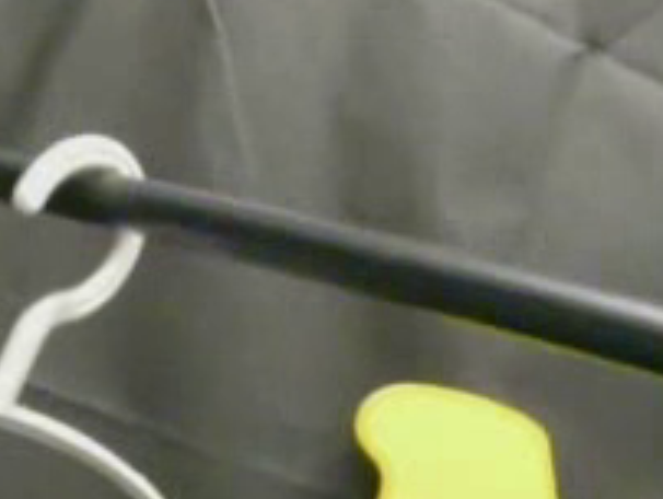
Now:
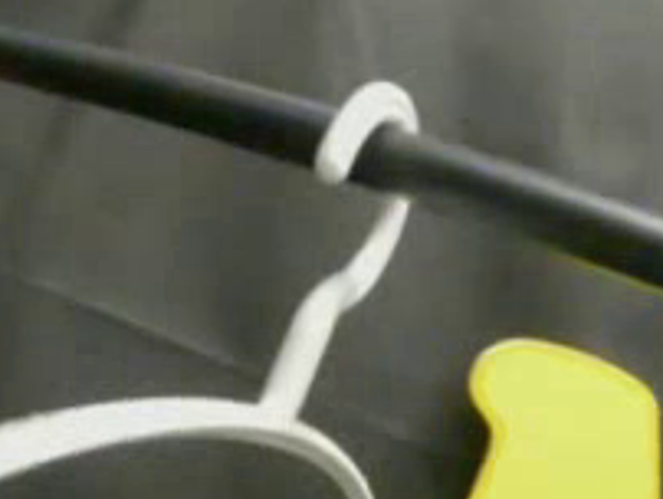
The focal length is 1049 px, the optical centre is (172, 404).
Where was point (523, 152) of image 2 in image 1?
[383, 207]
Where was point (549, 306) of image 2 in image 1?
[430, 354]
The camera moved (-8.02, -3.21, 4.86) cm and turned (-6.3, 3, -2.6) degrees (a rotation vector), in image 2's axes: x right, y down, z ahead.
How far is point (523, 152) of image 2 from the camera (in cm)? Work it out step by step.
Same point in image 1: (383, 207)
Lens distortion: too large to triangulate
Estimated depth ≈ 52.1 cm
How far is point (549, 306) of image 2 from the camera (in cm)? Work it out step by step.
Same point in image 1: (430, 354)
Lens distortion: too large to triangulate
Estimated depth ≈ 52.0 cm
